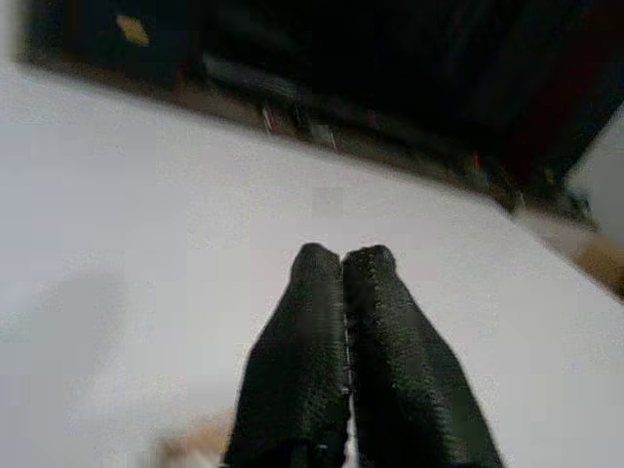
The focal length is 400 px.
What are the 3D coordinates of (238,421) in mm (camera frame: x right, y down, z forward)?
(-10, 28, 59)

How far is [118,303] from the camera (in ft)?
0.621

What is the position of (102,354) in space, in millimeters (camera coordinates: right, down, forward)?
(-84, 50, 163)

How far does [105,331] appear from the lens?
17.3cm

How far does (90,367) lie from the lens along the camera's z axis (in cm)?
15.5

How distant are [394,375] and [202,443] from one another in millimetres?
83

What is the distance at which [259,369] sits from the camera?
0.204ft

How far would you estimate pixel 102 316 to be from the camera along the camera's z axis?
0.588 feet

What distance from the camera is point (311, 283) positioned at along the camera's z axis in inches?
3.09

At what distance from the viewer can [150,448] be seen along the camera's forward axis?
13.5 centimetres

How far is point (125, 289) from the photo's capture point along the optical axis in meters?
0.199

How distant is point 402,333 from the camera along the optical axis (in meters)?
0.063

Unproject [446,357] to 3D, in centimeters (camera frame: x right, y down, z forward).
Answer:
(2.2, 2.0, 6.3)
